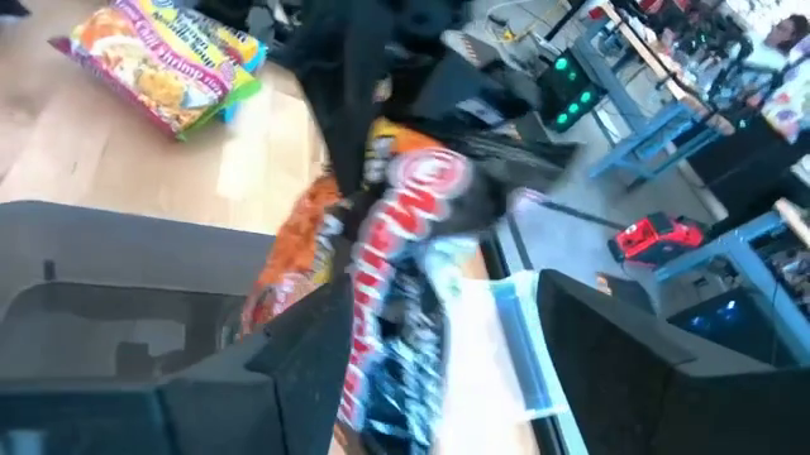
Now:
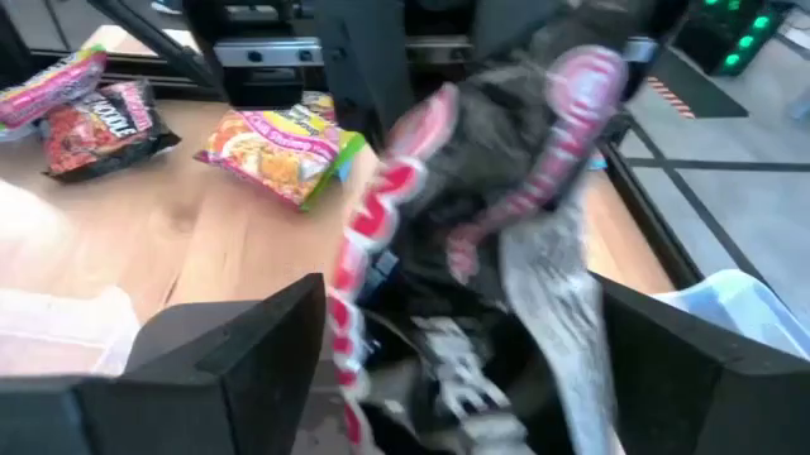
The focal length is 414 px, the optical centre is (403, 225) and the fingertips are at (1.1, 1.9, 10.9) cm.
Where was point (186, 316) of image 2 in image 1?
[41, 213]
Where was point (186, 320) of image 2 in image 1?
[42, 217]
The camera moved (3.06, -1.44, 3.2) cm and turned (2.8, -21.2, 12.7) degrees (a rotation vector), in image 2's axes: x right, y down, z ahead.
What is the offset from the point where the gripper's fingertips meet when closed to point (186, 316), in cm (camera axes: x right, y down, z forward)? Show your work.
Match in image 1: (41, 213)
Lens distortion: small
With the camera's turn undone = (41, 213) rotated by (-2.8, 21.2, -12.7) degrees = (258, 283)
Parallax in x = 258 - 186 = 72 px
Pixels from centre = 258 - 403 = -145 px
Depth = (focal length × move right - pixels from centre × move ahead) / parallax = (414 × 3.06 - (-145) × 3.2) / 72 = (1266.84 - (-464)) / 72 = 1730.84 / 72 = 24.0 cm
Right of the camera = (x - centre x) × depth / focal length = (186 - 403) × 24.0 / 414 = -12.6 cm
Down from the camera = (y - centre y) × depth / focal length = (316 - 225) × 24.0 / 414 = 5.3 cm
Offset = (right, down, depth) - fingertips = (-12.6, 5.3, 24.0) - (1.1, 1.9, 10.9) = (-13.7, 3.4, 13.1) cm
Between the fingers? no
